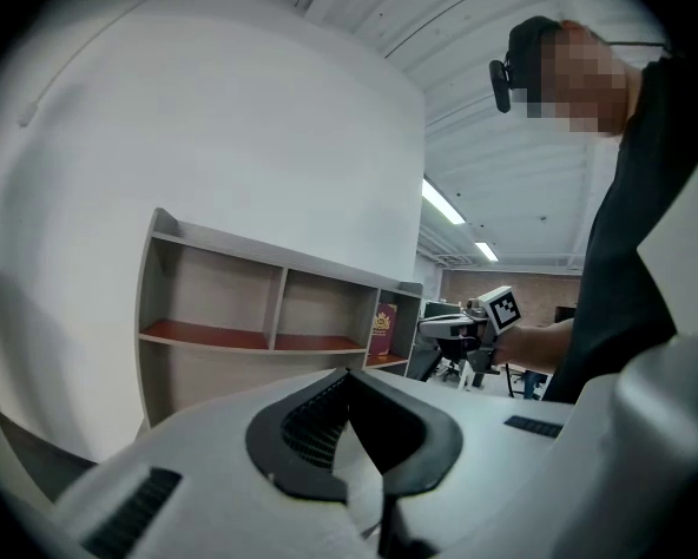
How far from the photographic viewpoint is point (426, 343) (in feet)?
3.347

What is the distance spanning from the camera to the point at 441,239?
383.4cm

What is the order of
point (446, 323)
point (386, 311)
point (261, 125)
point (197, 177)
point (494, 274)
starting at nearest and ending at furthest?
1. point (446, 323)
2. point (197, 177)
3. point (261, 125)
4. point (386, 311)
5. point (494, 274)

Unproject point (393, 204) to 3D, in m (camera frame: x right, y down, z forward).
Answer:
(0.208, -0.353, 0.792)

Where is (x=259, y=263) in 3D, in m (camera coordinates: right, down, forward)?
(-0.260, -0.047, 0.488)

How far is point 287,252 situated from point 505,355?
591 mm

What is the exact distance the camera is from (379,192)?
2.422 feet

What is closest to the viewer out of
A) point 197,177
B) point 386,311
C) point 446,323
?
point 446,323

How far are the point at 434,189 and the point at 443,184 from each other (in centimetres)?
71.8

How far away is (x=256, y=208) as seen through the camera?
473mm

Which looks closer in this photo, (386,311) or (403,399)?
(403,399)

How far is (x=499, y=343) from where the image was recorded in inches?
10.03

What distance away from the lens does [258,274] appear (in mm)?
487

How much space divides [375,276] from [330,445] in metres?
0.676

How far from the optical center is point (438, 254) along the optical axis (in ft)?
14.262

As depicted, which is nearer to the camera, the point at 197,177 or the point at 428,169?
the point at 197,177

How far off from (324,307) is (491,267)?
531.6 cm

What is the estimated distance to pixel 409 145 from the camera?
0.863 m

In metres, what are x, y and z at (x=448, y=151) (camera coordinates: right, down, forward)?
(1.105, -1.418, 1.584)

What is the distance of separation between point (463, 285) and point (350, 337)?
523.4 centimetres

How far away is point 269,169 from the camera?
0.482 m

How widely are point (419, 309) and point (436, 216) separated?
2.966 meters

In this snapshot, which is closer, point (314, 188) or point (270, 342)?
point (270, 342)
